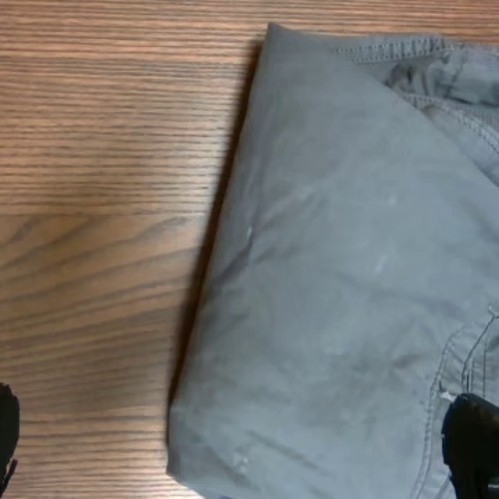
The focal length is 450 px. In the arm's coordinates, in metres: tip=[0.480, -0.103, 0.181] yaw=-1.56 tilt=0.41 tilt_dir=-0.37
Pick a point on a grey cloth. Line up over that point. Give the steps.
Grey cloth: at (416, 212)
Going straight down, the gripper lands at: (185, 281)
Gap right in the image ≈ 0.135 m
Gap up in the image ≈ 0.044 m
Image right, in the arm's axes = (cos(yaw), sin(yaw)) = (cos(-1.56), sin(-1.56)) = (0.011, -1.000)
Image up, in the arm's axes = (-sin(yaw), cos(yaw)) = (1.000, 0.011)
Move = gap right · image right + gap up · image up = 0.135 · (0.011, -1.000) + 0.044 · (1.000, 0.011) = (0.045, -0.135) m
Target = tip + move = (0.480, -0.103) + (0.045, -0.135) = (0.525, -0.238) m
Length of the move = √(0.045² + (-0.135)²) = 0.142 m
Lined up before the move (within 0.02 m)? 0.142 ≥ 0.02, so no
